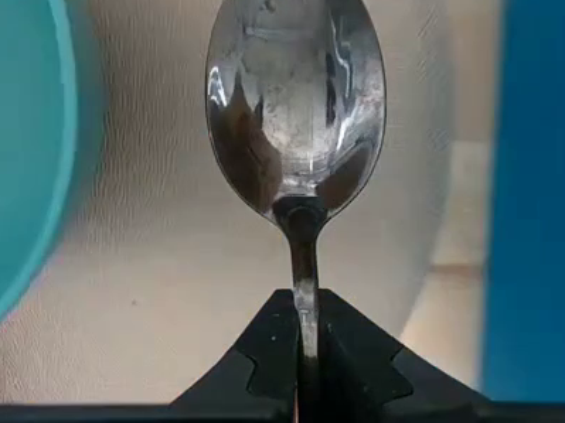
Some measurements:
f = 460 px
> I'd like to know which is nearer the camera: the spot at 193,58 or the metal spoon near 296,98. Tell me briefly.
The metal spoon near 296,98 is in front.
> I'd like to know which is nearer the camera: the spot at 397,136 or the spot at 336,300. Tell me briefly.
The spot at 336,300 is in front.
> I'd like to know which is nearer the camera: the spot at 300,112 or the spot at 265,338. Tell me briefly.
The spot at 265,338 is in front.
> Is the spot at 218,208 less than 10 inches from the camera?
yes
> Find the depth of the spot at 445,6. Tell me briefly.
Estimated at 6.3 inches.
> Measure the straight-line distance from the spot at 445,6 to the metal spoon near 296,98. Tell me briefly.
They're about 3.5 inches apart.
